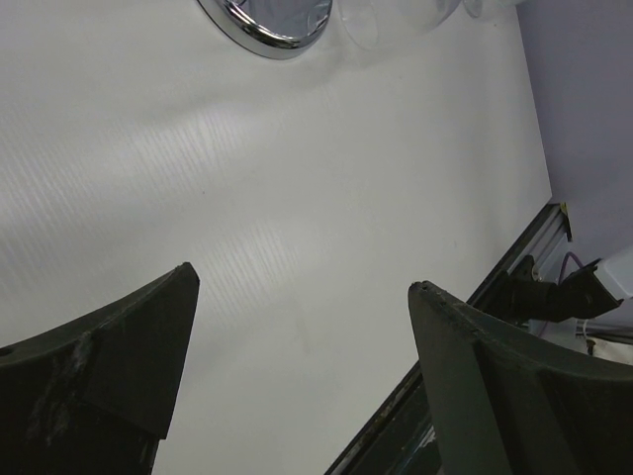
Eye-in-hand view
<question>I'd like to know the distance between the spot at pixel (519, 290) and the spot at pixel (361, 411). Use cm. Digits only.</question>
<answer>37.1</answer>
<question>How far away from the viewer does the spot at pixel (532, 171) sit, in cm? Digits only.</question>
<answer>72.5</answer>
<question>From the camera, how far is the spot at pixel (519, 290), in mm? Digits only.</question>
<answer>628</answer>
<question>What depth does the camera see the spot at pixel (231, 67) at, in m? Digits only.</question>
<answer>0.315</answer>
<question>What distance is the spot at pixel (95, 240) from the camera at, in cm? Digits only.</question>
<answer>24.9</answer>
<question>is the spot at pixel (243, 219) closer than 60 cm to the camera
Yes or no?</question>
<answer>yes</answer>
